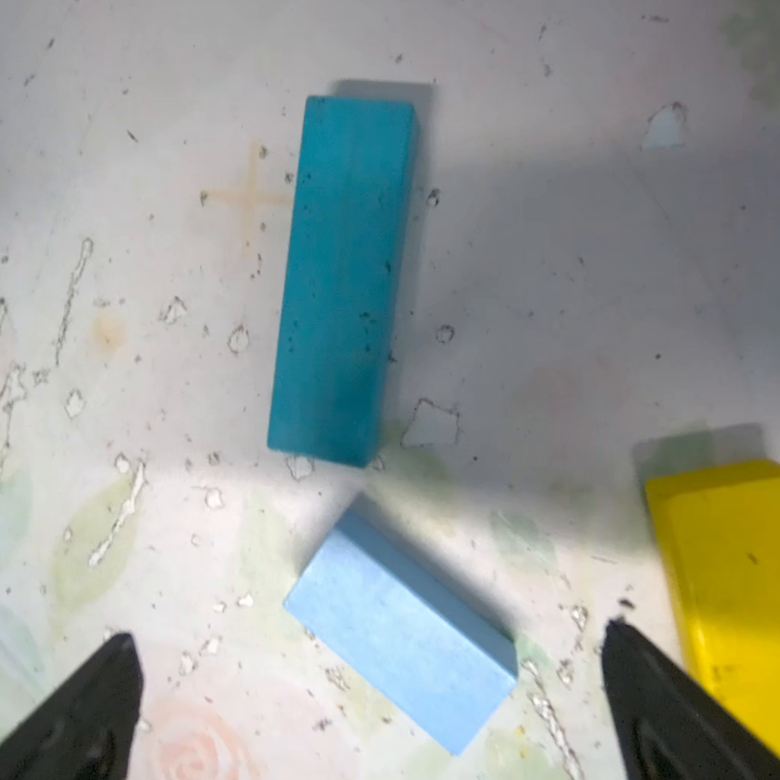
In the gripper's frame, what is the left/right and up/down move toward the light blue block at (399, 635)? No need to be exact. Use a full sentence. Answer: Aligning the claw with the light blue block at (399, 635) in the gripper's own frame takes 1 cm right and 4 cm down.
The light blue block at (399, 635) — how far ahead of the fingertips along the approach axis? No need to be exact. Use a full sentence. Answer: In the gripper's forward direction, the gap from the tips to the light blue block at (399, 635) measures 3 cm.
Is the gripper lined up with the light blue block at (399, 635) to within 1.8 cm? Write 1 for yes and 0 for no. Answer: 0
